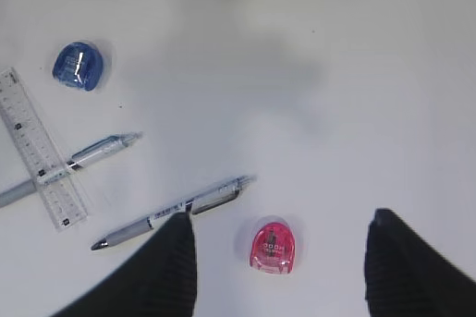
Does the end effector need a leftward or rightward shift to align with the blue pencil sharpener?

Left.

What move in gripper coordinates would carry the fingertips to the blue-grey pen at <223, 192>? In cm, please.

Left 4.3cm, then down 14.0cm, then forward 23.7cm.

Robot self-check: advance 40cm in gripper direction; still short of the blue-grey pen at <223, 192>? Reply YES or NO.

NO.

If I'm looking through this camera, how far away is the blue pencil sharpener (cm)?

40.2cm.

